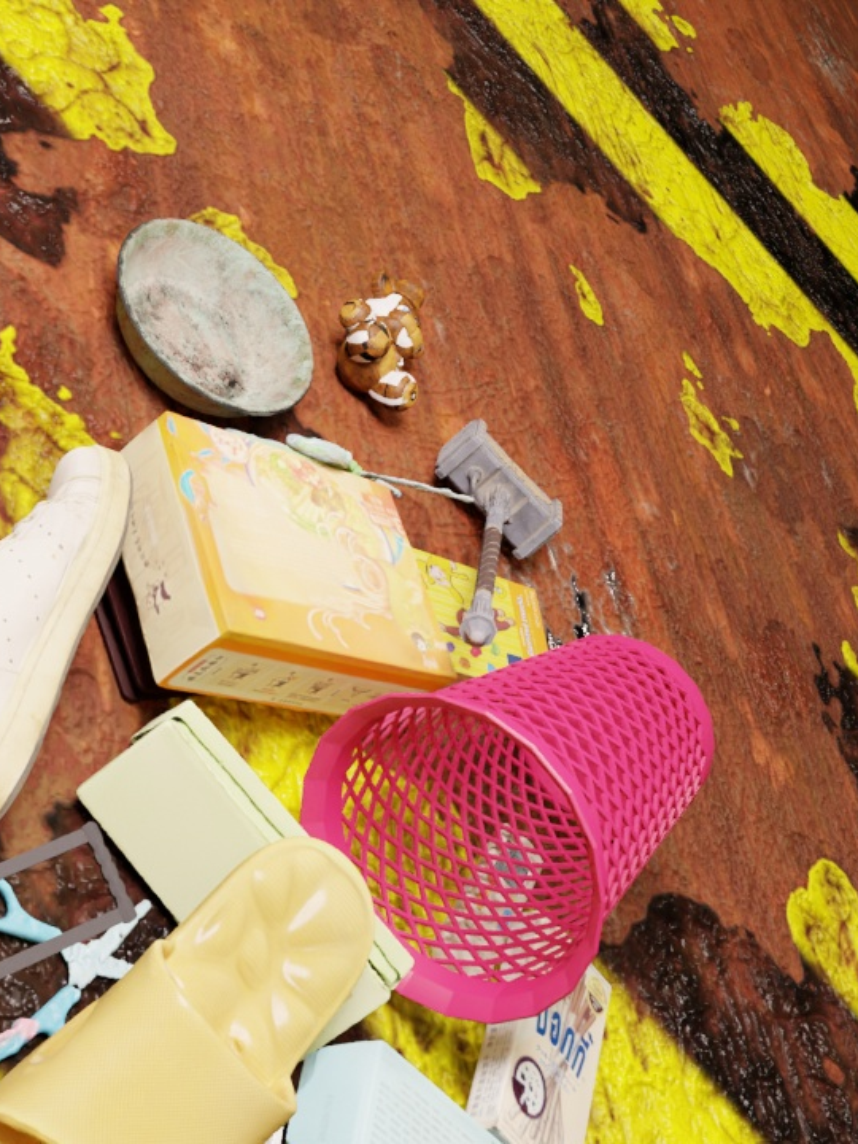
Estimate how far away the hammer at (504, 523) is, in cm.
96.6
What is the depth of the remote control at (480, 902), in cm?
89.8
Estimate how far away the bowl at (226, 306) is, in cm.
98.2
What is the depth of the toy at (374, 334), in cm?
109.0
